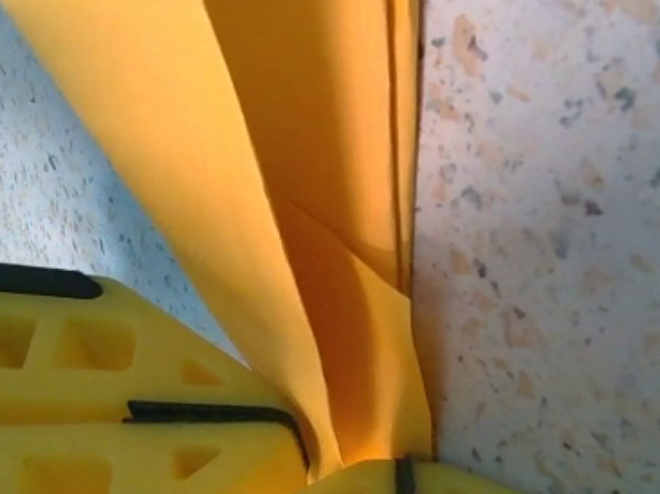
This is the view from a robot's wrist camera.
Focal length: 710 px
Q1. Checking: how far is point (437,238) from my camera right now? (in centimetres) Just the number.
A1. 7.9

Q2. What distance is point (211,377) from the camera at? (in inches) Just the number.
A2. 4.0

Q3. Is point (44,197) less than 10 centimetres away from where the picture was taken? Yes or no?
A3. No

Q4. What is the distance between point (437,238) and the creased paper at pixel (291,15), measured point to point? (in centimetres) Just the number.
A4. 2.9

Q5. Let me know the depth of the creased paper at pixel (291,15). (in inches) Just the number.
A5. 2.7

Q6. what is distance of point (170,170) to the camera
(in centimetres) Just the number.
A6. 8.5

